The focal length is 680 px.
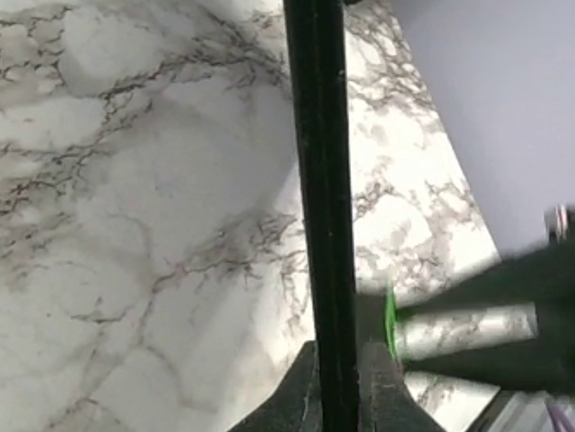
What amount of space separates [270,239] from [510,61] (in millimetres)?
377

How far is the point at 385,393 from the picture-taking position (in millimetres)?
107

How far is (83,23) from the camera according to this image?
39.5 cm

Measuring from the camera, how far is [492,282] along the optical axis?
212 millimetres

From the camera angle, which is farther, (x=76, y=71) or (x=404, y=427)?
(x=76, y=71)

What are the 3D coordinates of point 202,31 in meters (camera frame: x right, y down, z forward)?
(-0.054, -0.121, 0.470)

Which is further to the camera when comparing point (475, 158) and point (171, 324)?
point (475, 158)

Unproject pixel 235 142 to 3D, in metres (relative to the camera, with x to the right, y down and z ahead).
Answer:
(-0.032, -0.046, 0.450)

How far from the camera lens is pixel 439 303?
0.220 m

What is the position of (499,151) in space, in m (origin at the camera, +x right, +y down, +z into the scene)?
(0.225, -0.069, 0.700)

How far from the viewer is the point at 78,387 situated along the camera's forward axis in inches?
12.17

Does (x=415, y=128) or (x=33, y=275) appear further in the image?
(x=415, y=128)

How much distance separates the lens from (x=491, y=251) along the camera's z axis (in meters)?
0.681

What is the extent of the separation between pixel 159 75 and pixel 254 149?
0.253 ft

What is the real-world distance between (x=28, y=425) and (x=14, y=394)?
14 mm

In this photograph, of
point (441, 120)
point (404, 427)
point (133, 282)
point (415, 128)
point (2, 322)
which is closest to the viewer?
point (404, 427)

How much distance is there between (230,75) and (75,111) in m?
0.134

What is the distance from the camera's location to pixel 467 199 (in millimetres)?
682

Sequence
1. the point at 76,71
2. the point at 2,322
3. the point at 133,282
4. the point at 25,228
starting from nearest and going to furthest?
the point at 2,322, the point at 25,228, the point at 133,282, the point at 76,71

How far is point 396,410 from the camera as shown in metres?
0.099

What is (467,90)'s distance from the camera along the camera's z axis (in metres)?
0.708

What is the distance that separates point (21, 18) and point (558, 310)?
0.986 feet

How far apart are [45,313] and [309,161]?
265 millimetres
